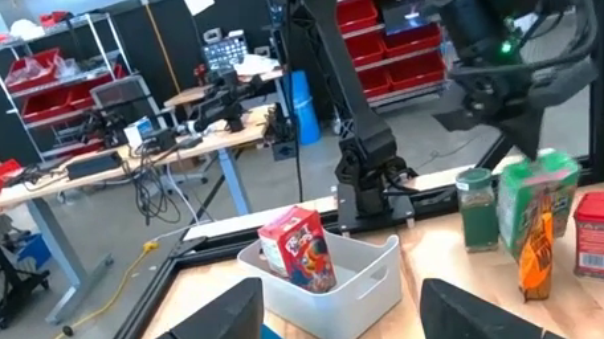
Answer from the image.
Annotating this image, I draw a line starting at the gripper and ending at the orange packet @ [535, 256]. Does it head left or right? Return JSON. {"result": "right"}
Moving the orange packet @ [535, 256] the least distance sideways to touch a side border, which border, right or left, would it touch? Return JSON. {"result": "right"}
